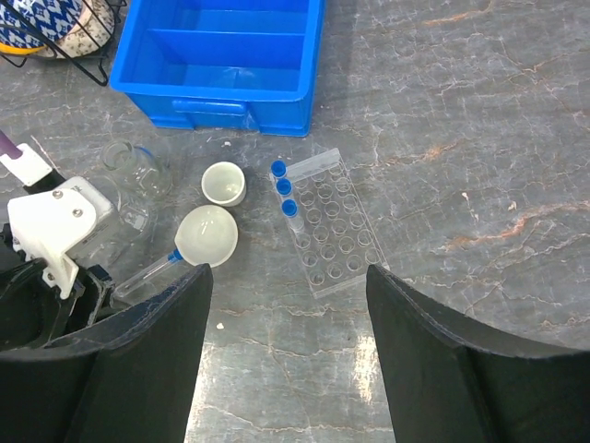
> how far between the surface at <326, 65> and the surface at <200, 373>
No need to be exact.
I'd say 37 cm.
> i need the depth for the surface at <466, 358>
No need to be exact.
About 6 cm.
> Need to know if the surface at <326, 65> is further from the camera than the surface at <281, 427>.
Yep
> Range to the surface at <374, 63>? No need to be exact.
Maybe 42 cm.
